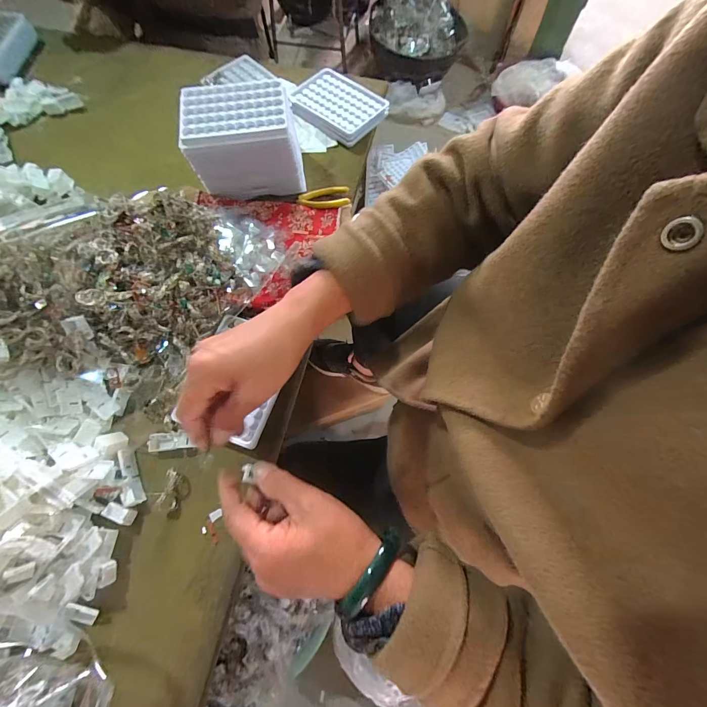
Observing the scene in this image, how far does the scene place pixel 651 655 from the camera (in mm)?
132

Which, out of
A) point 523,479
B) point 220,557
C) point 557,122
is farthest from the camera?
point 220,557

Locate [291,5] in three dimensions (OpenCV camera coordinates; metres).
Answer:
(-0.237, -1.332, 1.307)

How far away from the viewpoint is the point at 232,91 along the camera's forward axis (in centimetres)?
40.4

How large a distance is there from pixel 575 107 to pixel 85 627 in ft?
1.793

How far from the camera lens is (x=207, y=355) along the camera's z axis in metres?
0.257

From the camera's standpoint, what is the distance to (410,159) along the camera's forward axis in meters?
0.987

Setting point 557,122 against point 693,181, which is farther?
point 557,122

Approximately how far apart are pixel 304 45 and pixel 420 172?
1817 millimetres

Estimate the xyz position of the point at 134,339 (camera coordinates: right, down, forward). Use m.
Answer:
(-0.233, -0.015, 0.364)

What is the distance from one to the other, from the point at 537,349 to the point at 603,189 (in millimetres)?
89

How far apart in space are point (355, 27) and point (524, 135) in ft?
6.564

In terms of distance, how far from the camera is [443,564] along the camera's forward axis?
239 mm

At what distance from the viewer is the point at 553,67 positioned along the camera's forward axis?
1.396 metres

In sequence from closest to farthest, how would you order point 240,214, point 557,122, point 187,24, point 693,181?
point 693,181 < point 557,122 < point 240,214 < point 187,24

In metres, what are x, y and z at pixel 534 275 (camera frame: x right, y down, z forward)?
(0.106, -0.045, 0.199)

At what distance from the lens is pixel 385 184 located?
3.122 ft

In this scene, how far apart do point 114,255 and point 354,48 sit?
6.421 ft

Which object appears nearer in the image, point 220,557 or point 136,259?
point 220,557

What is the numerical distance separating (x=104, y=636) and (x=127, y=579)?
0.043m

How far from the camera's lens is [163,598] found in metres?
0.314

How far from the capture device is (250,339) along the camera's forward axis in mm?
258

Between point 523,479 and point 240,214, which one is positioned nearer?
point 523,479
